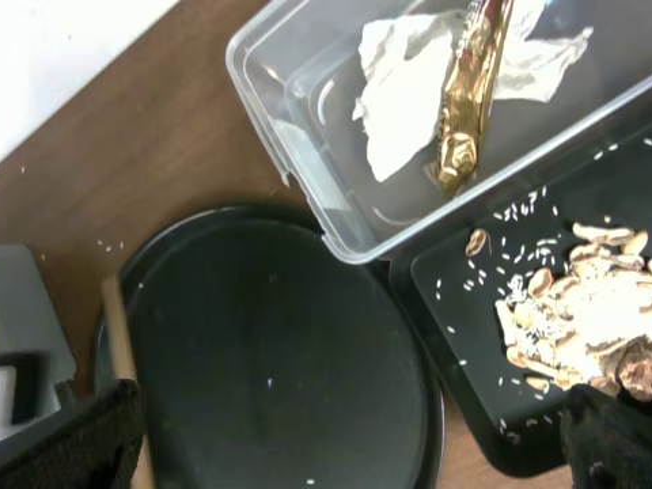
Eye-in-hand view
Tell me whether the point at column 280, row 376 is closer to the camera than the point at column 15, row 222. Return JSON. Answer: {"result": true}
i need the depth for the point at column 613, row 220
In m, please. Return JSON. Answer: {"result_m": 0.311}
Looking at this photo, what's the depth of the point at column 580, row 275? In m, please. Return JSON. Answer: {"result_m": 0.315}
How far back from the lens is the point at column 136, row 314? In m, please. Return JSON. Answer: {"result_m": 0.467}
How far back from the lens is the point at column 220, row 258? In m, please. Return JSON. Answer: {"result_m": 0.430}
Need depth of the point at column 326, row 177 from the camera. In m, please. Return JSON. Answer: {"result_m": 0.355}
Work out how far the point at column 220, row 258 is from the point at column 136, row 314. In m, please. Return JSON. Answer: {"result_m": 0.118}
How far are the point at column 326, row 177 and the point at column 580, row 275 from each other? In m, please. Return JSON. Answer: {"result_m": 0.207}
